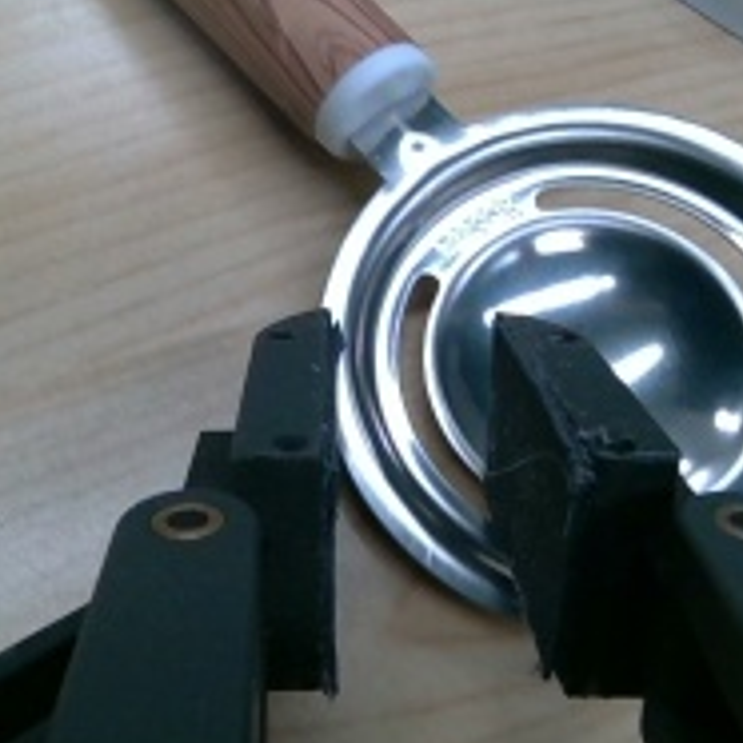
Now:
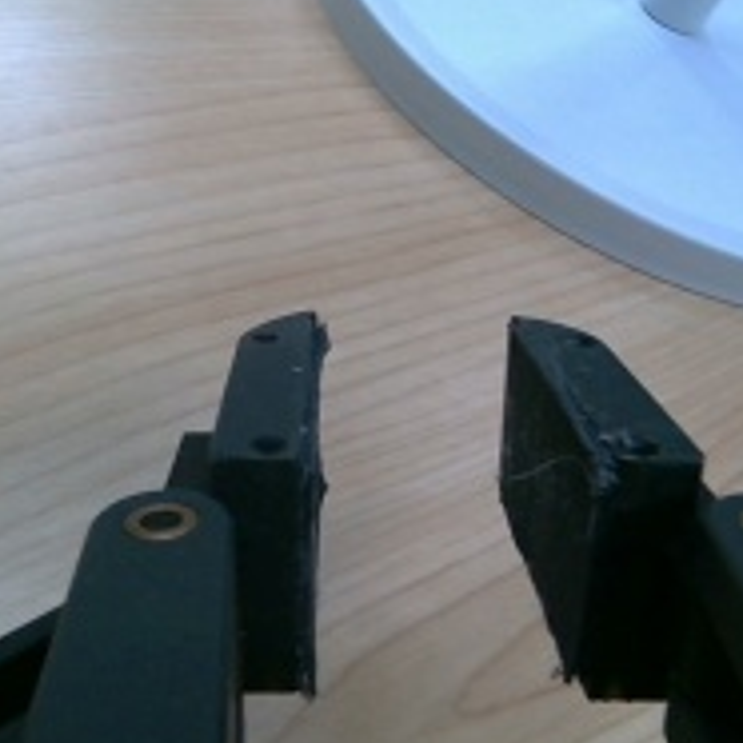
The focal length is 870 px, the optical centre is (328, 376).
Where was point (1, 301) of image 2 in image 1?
[181, 103]
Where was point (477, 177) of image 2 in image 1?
out of view
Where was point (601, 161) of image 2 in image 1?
out of view
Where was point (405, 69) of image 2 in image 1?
out of view
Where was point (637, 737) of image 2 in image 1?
out of view
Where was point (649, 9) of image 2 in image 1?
out of view
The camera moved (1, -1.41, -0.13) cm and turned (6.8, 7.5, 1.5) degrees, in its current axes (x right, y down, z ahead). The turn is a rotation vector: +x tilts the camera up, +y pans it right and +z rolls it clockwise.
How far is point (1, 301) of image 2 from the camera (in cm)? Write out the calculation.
In image 1: (181, 103)
Lens distortion: small
With the camera's turn undone = (181, 103) rotated by (-6.8, -7.5, -1.5) degrees = (61, 212)
Parallax in y = 212 - 301 = -89 px
Pixels from centre = 212 - 376 = -164 px
Depth = (focal length * move down - pixels from centre * move ahead) / parallax = (870 * (-1.41) - (-164) * (-0.13)) / (-89) = (-1226.7 - 21.32) / (-89) = -1248.02 / (-89) = 14.0 cm
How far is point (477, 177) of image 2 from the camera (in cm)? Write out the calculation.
In image 1: out of view, so can't triangulate
Estimated depth ≈ 19.3 cm
